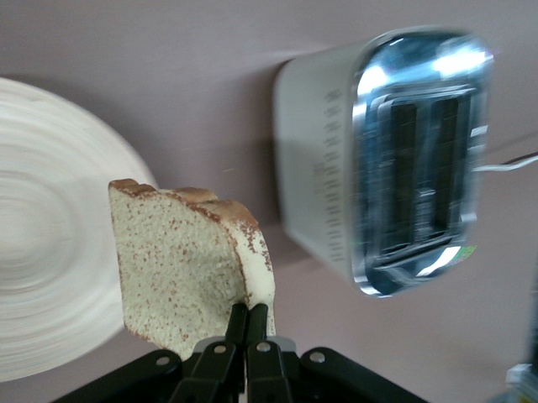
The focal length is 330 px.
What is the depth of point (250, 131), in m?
0.410
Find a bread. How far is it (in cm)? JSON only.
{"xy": [193, 255], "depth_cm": 16.8}
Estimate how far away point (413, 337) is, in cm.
66.6
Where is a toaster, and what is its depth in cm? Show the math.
Position in the image: (380, 117)
Endpoints: (364, 292), (387, 33)
Apparent size = sqrt((387 - 364)^2 + (292 - 33)^2) = 260 px
True size: about 22.9 cm
Depth = focal length * true size / apparent size = 330 * 22.9 / 260 = 29.1 cm
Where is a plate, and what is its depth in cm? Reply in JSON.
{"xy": [60, 155], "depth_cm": 31.6}
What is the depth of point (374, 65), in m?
0.250
